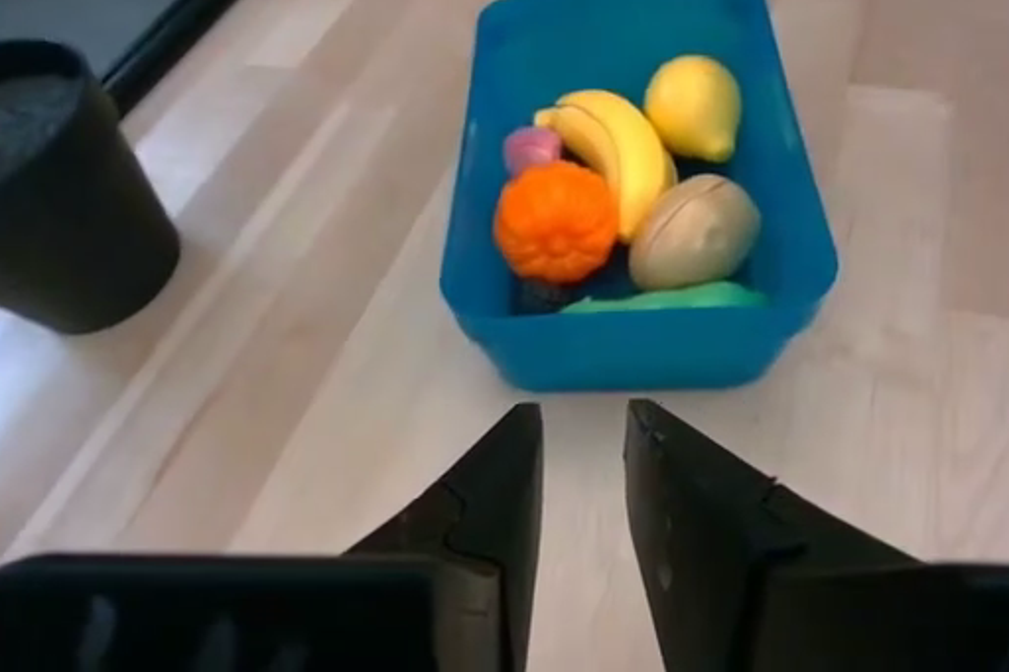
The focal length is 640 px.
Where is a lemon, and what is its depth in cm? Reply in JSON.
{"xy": [692, 107], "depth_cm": 27.5}
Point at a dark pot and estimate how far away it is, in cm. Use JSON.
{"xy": [18, 198], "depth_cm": 24.0}
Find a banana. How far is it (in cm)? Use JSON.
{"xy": [611, 144], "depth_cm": 27.9}
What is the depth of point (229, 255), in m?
0.33
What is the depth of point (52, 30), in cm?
258.1
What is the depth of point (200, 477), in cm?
25.9
